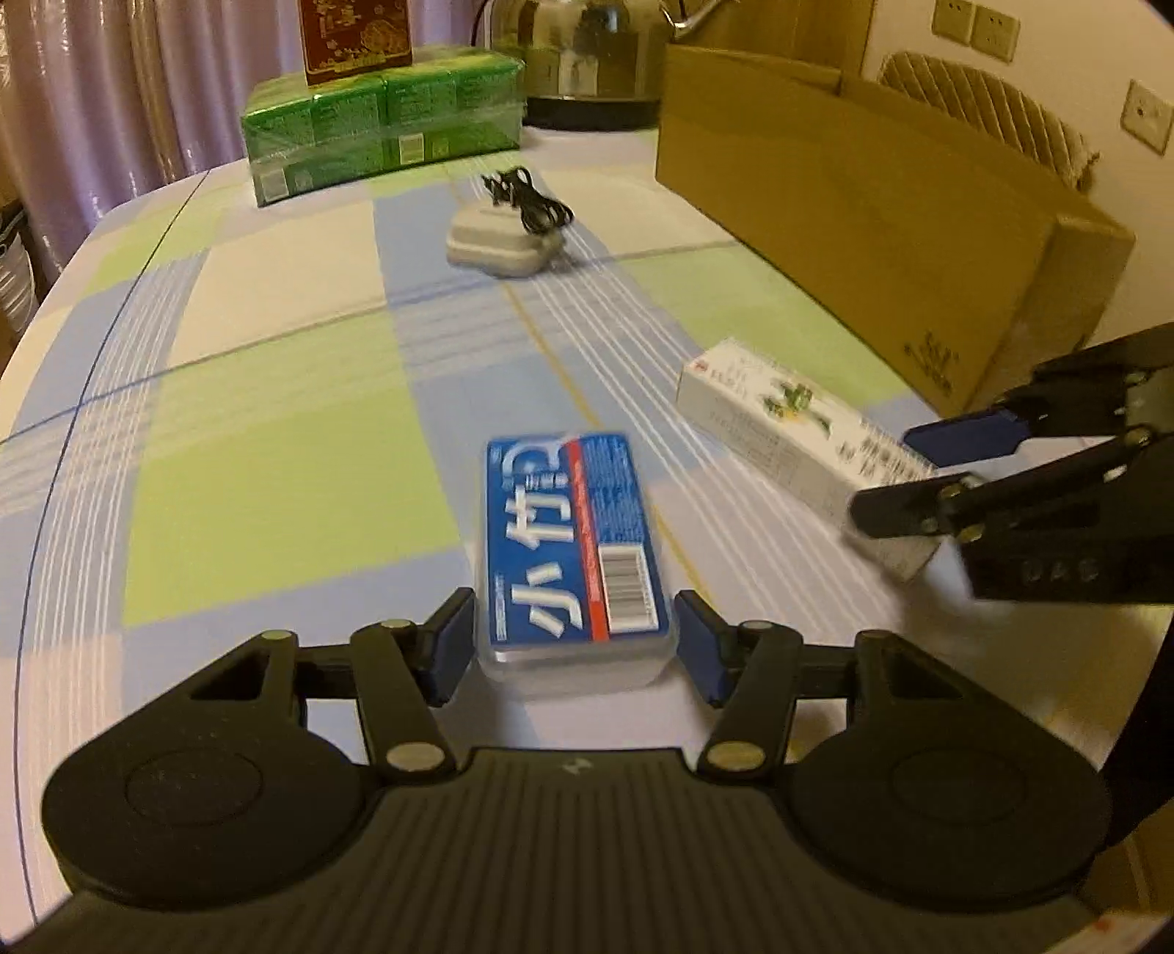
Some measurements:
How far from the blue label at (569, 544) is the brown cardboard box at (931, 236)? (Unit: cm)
23.1cm
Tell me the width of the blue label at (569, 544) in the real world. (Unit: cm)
4.5cm
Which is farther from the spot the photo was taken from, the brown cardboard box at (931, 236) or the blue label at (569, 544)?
The brown cardboard box
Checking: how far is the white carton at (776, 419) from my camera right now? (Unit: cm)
20.1cm
